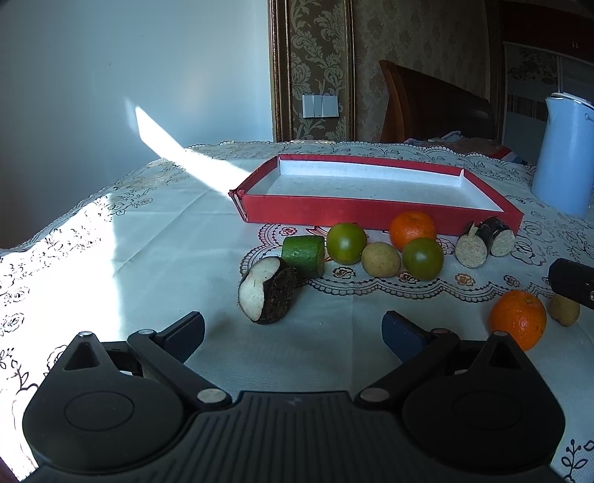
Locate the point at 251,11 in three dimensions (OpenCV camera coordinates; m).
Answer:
(-0.144, -0.825, 0.703)

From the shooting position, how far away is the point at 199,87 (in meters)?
0.768

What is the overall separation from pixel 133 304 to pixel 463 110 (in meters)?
2.228

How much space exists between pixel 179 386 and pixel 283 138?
971 millimetres

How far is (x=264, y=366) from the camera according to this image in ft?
0.459

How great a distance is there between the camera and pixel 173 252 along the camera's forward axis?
0.802 ft

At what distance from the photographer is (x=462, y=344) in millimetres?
83

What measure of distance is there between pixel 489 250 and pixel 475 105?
2361 millimetres

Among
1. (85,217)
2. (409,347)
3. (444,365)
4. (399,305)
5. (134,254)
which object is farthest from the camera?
(85,217)

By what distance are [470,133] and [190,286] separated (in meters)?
2.233

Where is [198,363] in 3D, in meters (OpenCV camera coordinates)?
(-0.053, 0.065, 0.141)

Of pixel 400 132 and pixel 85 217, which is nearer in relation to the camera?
pixel 85 217

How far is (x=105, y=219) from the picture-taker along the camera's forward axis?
32.6 cm

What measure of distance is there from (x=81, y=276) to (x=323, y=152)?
1.737 feet

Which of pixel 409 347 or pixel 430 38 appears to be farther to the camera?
pixel 430 38

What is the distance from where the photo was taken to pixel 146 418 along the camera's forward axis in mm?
47

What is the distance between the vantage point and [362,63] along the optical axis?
1.048 metres

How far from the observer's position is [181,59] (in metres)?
0.691

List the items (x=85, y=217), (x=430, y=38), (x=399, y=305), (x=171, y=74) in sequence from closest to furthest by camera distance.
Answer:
1. (x=399, y=305)
2. (x=85, y=217)
3. (x=171, y=74)
4. (x=430, y=38)

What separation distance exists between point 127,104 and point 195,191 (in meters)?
0.588

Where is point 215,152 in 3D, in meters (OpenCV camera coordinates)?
(-0.193, -0.238, 0.650)

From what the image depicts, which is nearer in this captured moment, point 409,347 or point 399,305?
point 409,347

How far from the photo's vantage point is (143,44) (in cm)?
59.9
